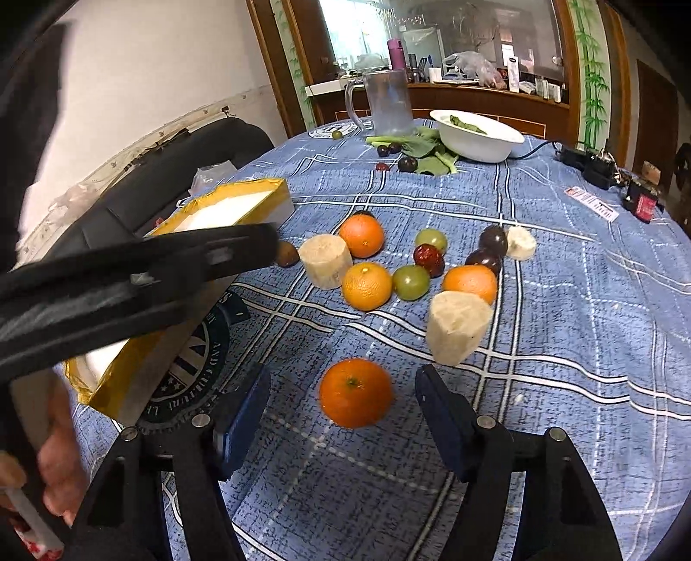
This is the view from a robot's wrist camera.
which is smaller irl, the banana chunk near (324, 256) or the green fruit near (411, 279)
the green fruit
Using the banana chunk near (324, 256) as the anchor, say whether the blue checked cloth near (560, 308) is right or left of it in the image.
right
To reach the blue checked cloth near (560, 308), does the green fruit near (411, 279) need to go left or right, judging by the image?
right
